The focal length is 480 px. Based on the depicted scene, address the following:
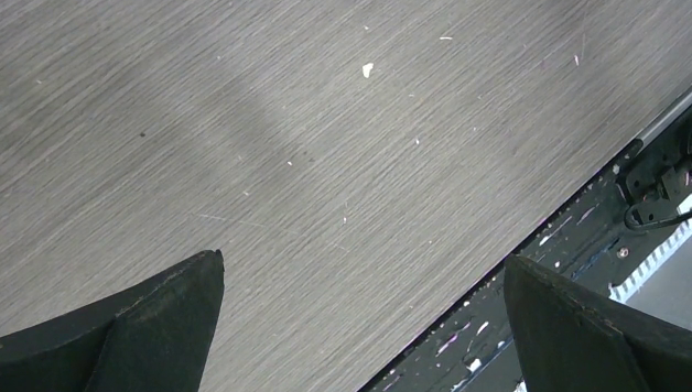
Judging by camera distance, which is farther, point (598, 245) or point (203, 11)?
point (598, 245)

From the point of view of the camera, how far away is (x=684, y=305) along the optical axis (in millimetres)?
476

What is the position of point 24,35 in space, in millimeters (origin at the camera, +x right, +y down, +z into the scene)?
(-171, -85, 262)

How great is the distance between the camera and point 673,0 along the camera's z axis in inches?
16.02

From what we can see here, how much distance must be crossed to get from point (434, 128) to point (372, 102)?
0.052 m

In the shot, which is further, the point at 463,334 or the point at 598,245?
the point at 598,245

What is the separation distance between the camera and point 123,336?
0.091 meters

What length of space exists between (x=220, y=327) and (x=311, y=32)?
0.669 feet

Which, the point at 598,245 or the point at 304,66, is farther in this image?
the point at 598,245

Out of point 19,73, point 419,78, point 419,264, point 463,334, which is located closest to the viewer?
point 19,73

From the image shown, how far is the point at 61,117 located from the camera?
0.273 m

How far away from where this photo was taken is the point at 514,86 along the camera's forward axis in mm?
367

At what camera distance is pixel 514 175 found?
380 mm

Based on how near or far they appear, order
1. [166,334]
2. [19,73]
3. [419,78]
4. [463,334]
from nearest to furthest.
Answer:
[166,334]
[19,73]
[419,78]
[463,334]

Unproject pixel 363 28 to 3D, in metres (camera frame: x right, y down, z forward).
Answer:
(0.012, -0.113, 0.321)

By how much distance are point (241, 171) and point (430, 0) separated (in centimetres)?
17.6

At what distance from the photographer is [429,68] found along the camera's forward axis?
341 mm

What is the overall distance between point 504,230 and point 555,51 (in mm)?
150

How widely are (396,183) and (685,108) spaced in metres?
0.305

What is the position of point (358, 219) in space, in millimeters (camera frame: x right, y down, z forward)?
(10, 17, 342)

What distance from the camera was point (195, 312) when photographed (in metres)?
0.128

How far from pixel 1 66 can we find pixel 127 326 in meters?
0.239

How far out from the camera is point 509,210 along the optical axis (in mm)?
384
